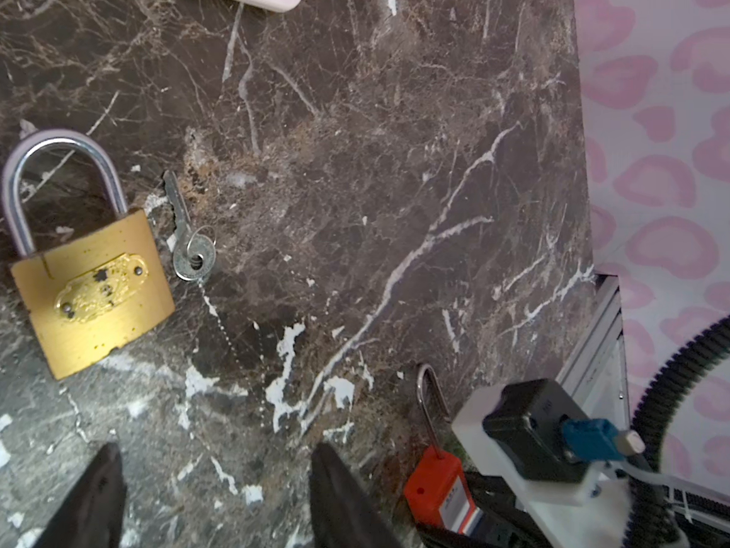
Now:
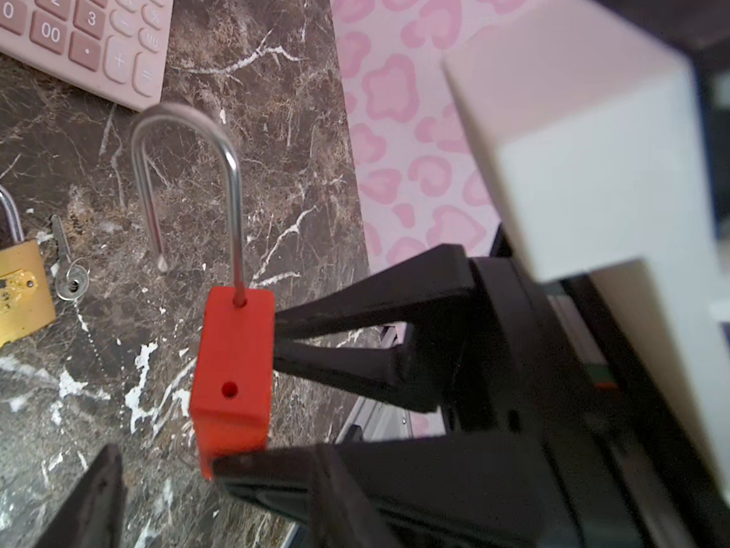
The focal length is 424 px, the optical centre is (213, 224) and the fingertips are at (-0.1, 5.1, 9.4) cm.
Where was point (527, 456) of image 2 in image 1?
out of view
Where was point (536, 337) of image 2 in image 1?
out of view
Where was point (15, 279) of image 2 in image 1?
[118, 266]
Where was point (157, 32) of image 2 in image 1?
out of view
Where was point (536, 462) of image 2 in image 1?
out of view
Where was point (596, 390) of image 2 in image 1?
out of view
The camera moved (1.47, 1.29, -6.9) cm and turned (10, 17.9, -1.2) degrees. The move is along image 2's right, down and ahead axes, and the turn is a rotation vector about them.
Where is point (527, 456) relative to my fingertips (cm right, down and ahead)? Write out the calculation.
Same point in image 1: out of view, so can't triangulate
Estimated depth ≈ 8.9 cm
Right of the camera ≈ 6.6 cm
Down from the camera ≈ 4.5 cm
From the fingertips = (right, down, depth) - fingertips = (6.6, 4.5, 8.9) - (-0.1, 5.1, 9.4) = (6.7, -0.6, -0.5) cm
Between the fingers? no
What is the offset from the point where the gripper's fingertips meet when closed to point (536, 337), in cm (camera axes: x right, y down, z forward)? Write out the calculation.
Same point in image 1: out of view, so can't triangulate
Estimated depth ≈ 10.7 cm
Right of the camera ≈ 8.2 cm
Down from the camera ≈ 2.6 cm
From the fingertips = (right, down, depth) - fingertips = (8.2, 2.6, 10.7) - (-0.1, 5.1, 9.4) = (8.3, -2.5, 1.3) cm
Between the fingers? no
